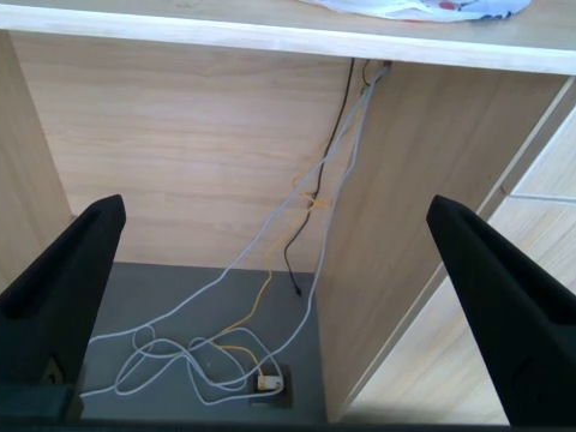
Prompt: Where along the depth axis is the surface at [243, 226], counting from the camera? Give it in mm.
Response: Roughly 1159 mm from the viewpoint.

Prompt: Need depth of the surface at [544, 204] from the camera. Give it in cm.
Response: The surface at [544, 204] sits about 46.6 cm away.

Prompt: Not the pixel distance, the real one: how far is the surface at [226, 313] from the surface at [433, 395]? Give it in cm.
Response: Straight line: 57.9 cm.

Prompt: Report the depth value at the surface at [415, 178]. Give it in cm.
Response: The camera is 66.1 cm from the surface at [415, 178].

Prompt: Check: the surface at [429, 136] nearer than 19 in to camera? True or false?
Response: false

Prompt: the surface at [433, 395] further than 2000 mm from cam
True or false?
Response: false

